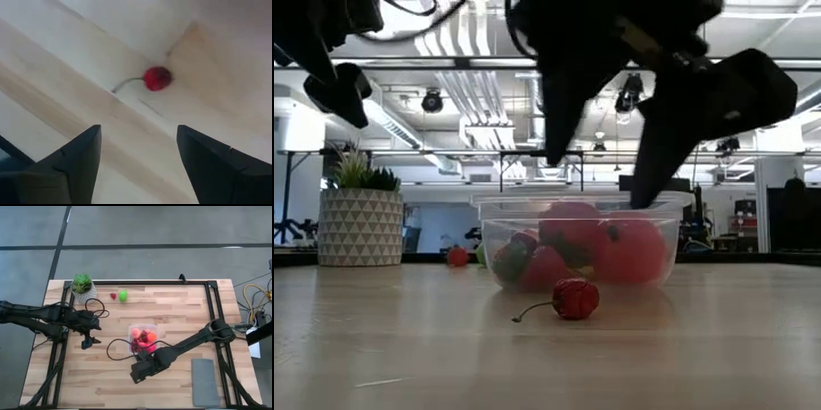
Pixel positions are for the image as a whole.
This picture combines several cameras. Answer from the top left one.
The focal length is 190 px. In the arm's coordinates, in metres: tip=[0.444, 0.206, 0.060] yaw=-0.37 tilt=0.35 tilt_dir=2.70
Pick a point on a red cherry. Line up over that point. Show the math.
Red cherry: at (157, 79)
Spot straight below the gripper: (162, 102)
Gap right in the picture ≈ -0.003 m
Gap up in the picture ≈ 0.024 m
Picture right, in the arm's axes = (cos(yaw), sin(yaw)) = (cos(-0.37), sin(-0.37)) = (0.932, -0.362)
Picture up, in the arm's axes = (-sin(yaw), cos(yaw)) = (0.362, 0.932)
Move = gap right * picture right + gap up * picture up = -0.003 * (0.932, -0.362) + 0.024 * (0.362, 0.932) = (0.006, 0.023) m
Goal = tip + move = (0.444, 0.206) + (0.006, 0.023) = (0.450, 0.229) m
Length of the move = sqrt(0.006^2 + 0.023^2) = 0.024 m
Lined up to begin with (within 0.02 m)? 0.024 >= 0.02, so no
